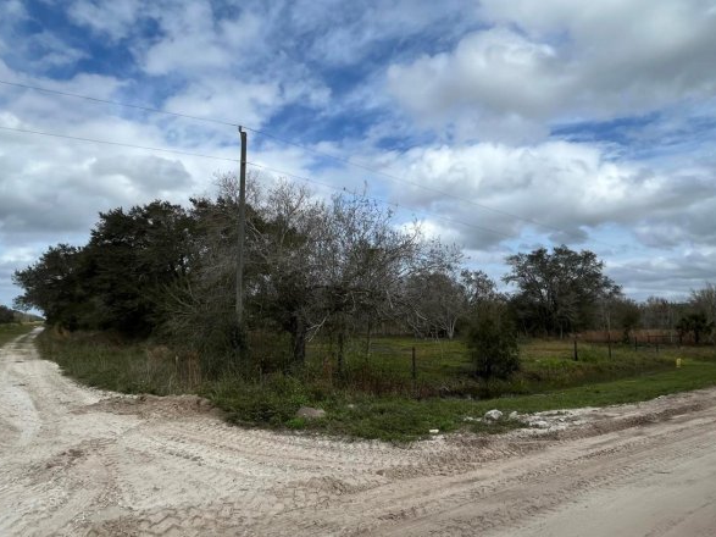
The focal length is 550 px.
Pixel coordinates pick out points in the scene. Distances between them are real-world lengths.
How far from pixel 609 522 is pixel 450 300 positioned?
12747 millimetres

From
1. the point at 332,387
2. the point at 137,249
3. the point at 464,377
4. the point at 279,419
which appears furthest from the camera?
the point at 137,249

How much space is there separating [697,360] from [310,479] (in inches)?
1369

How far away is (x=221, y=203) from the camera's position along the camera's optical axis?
2220cm

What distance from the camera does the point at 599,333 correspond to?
62470 mm

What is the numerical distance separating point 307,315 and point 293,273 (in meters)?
1.31

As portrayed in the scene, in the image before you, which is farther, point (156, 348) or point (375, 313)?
point (156, 348)

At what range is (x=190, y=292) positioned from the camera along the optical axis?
19923mm

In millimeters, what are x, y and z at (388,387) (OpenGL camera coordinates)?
(944, -3632, -16788)

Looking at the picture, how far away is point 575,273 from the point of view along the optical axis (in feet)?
217

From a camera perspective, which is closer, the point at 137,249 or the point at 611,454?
the point at 611,454

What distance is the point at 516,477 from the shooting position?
651 cm

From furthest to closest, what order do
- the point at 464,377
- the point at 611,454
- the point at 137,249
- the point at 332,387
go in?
the point at 137,249 > the point at 464,377 > the point at 332,387 > the point at 611,454

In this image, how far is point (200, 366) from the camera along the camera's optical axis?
16939mm

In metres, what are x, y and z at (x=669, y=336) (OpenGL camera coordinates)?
(30.13, -6.57, -52.28)

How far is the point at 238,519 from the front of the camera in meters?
5.33

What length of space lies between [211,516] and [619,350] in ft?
129

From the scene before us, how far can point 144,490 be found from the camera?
6245 mm

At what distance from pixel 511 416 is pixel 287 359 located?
8.38 meters

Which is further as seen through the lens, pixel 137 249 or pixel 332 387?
pixel 137 249

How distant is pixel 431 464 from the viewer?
23.6ft

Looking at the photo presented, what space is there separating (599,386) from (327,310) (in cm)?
894

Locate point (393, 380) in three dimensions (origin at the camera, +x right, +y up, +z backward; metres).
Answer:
(1.17, -3.64, -17.94)
